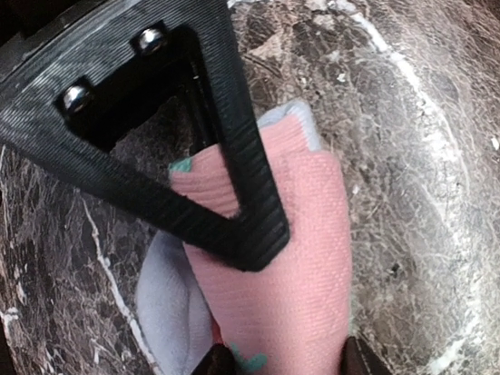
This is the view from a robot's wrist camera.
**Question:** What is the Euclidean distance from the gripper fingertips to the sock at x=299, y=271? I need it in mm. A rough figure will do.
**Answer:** 34 mm

